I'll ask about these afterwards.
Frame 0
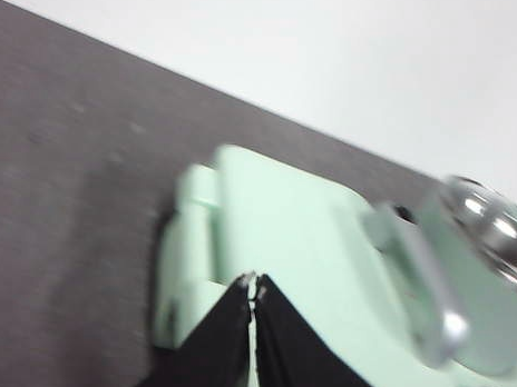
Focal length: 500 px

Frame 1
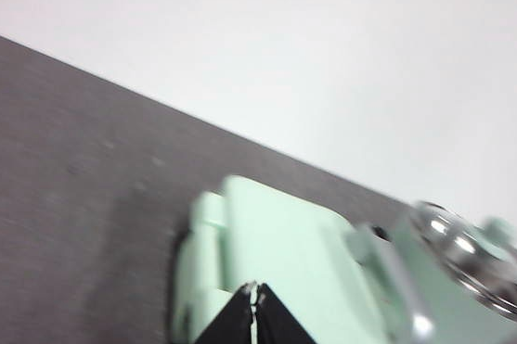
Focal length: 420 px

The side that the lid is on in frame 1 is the right.
